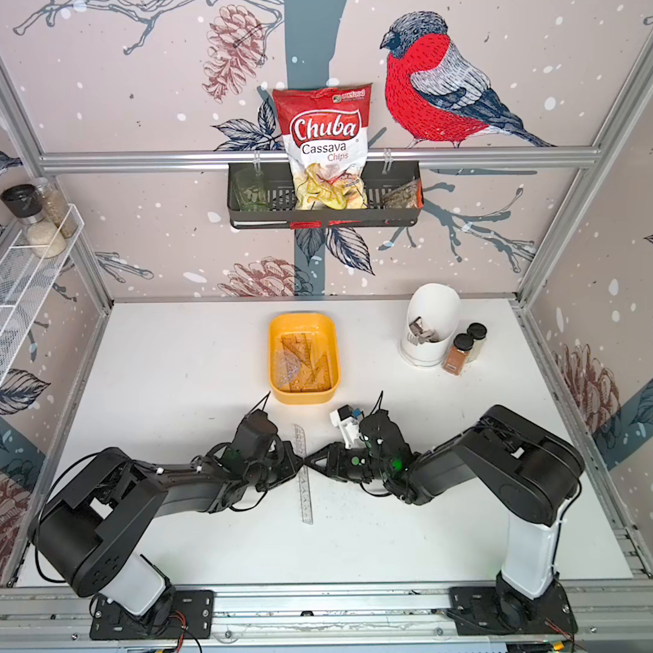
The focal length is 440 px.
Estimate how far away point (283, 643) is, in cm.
72.8
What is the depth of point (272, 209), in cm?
94.2
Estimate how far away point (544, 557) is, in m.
0.575
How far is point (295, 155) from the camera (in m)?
0.851
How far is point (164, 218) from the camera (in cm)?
109.3
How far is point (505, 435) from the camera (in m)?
0.586
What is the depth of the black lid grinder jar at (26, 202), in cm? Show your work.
True size ≈ 9.1 cm
Edges: (9, 184), (44, 220)
Size in the image = √((44 − 9)² + (220 − 184)²) = 50 px
Depth = focal length × true size / size in the image = 440 × 9.1 / 50 = 80.1 cm
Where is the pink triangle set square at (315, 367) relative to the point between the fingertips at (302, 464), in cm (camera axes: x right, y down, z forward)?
3.6, -18.7, 17.0
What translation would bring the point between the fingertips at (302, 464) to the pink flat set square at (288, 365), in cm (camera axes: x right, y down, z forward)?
-3.1, -19.3, 17.2
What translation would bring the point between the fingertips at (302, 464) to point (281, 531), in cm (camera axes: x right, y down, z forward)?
-4.0, 10.3, -7.7
